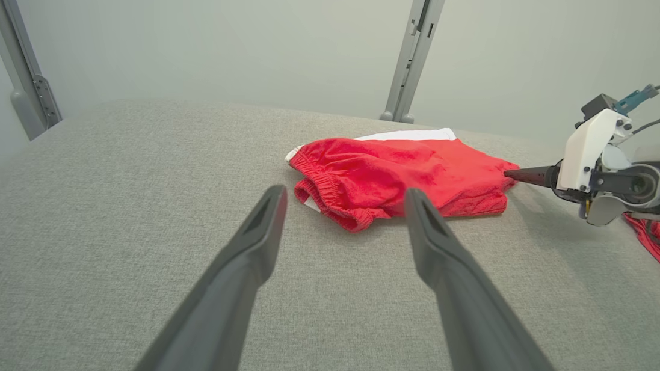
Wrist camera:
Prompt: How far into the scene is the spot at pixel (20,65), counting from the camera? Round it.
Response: Depth: 0.69 metres.

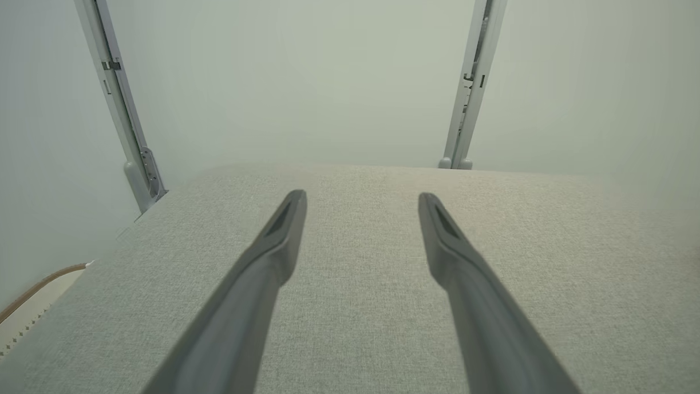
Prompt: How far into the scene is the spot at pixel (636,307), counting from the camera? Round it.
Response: Depth: 0.27 metres.

